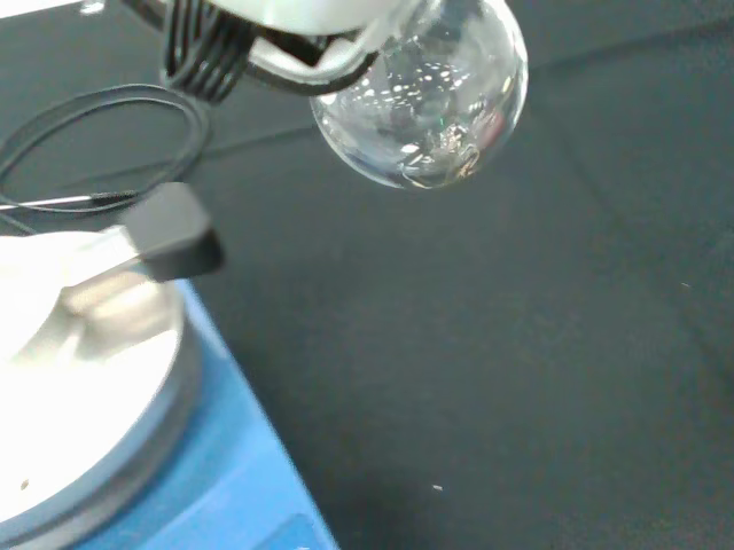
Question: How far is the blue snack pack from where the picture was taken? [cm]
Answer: No blue snack pack in view, so I can't say.

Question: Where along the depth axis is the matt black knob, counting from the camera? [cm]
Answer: 25.9 centimeters

